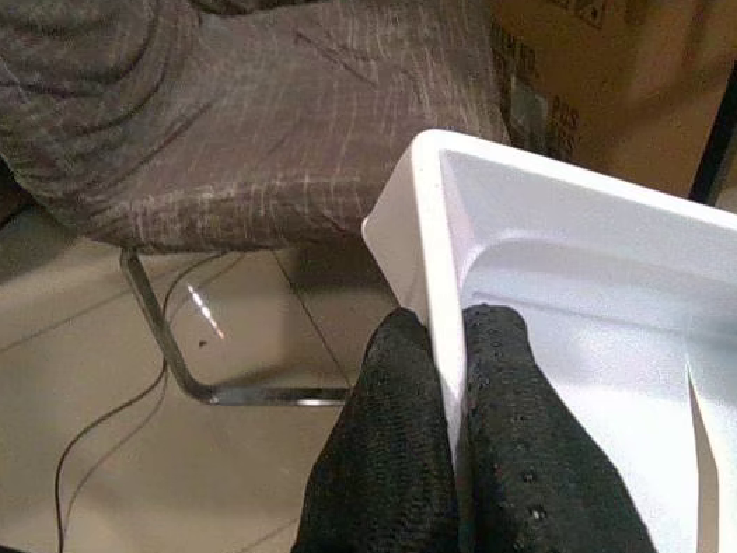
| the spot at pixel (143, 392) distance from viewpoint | 88.9 centimeters |
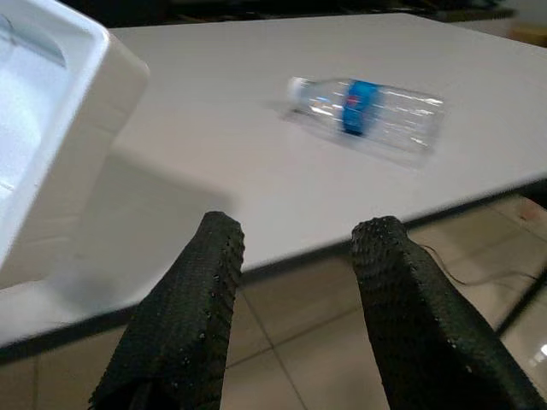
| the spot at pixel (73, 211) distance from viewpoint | 14.1 centimeters |
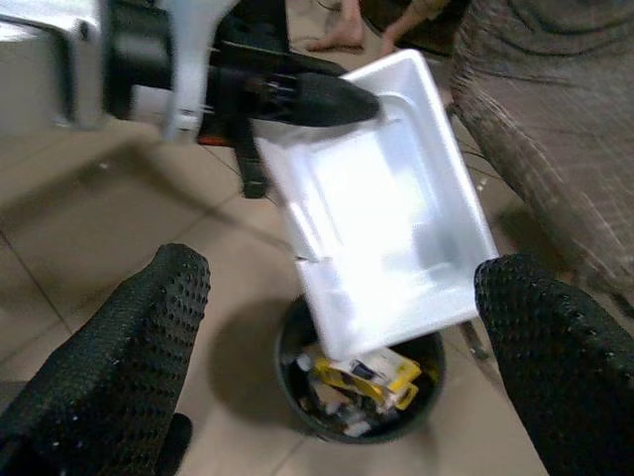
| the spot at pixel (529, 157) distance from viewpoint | 56.6 centimeters |
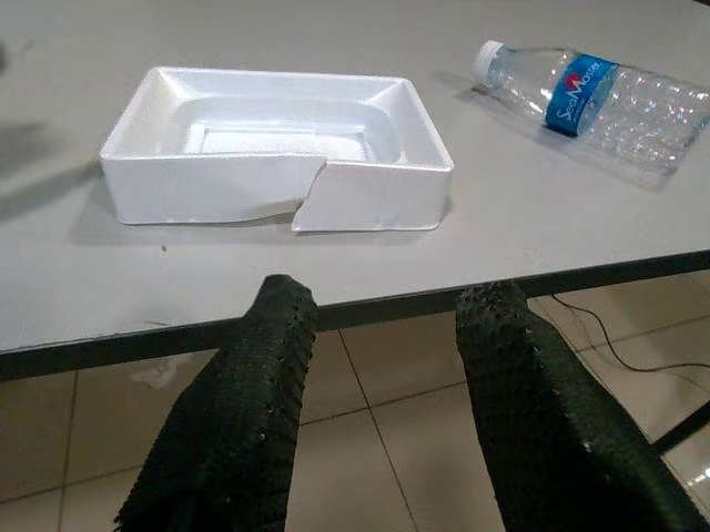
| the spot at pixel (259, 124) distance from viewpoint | 26.9 centimeters |
